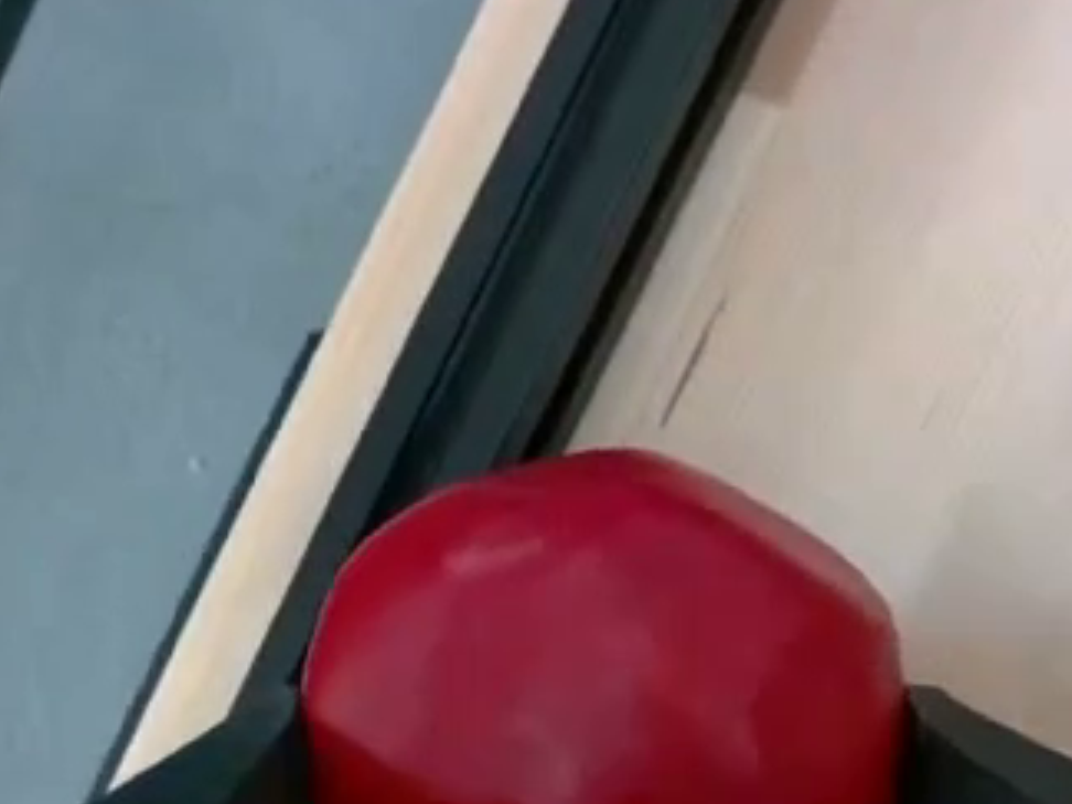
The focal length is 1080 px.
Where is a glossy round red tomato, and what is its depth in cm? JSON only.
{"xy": [607, 693], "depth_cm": 8.6}
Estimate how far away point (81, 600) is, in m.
1.25
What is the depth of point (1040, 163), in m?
0.12
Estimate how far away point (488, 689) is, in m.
0.09
